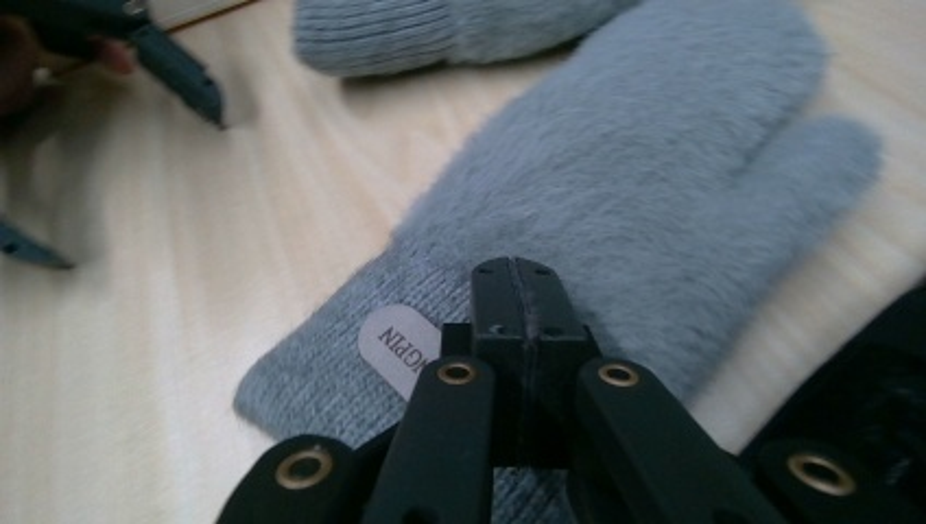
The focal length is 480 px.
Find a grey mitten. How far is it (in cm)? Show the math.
Position in the image: (361, 38)
Endpoints: (295, 38), (575, 38)
Apparent size = 575 − 295 = 280 px
Real size ≈ 11.3 cm
Distance = focal length × real size / apparent size = 480 × 11.3 / 280 = 19.4 cm
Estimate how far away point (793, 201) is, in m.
0.12
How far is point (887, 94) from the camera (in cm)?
16.8
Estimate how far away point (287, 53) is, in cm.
23.4
